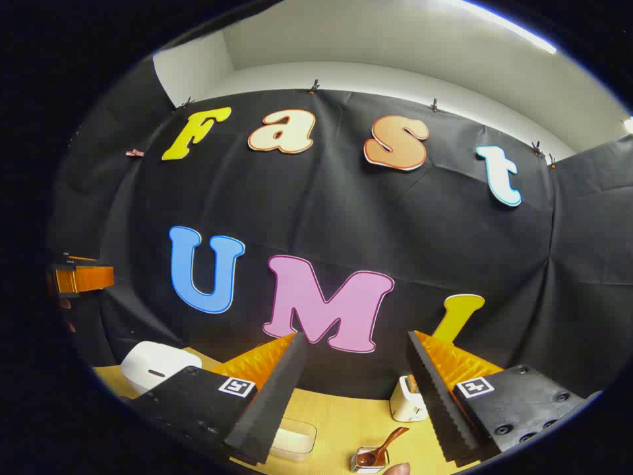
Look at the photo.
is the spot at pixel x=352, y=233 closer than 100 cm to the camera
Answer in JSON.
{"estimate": true}
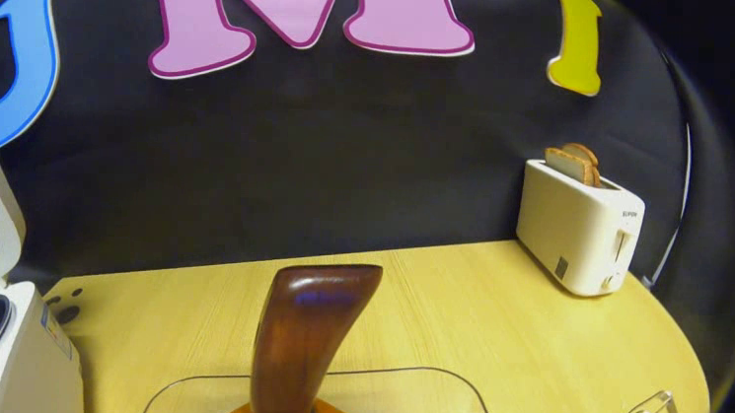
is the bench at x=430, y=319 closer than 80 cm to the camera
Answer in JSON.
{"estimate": true}
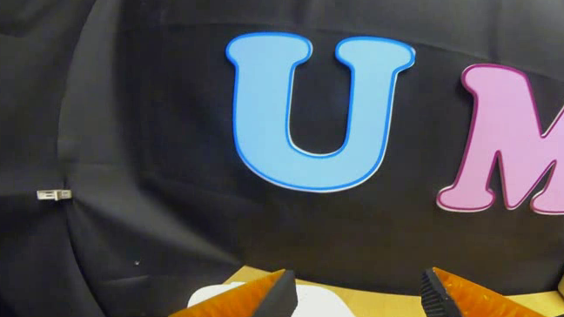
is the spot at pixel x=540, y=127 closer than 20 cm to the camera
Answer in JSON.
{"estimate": false}
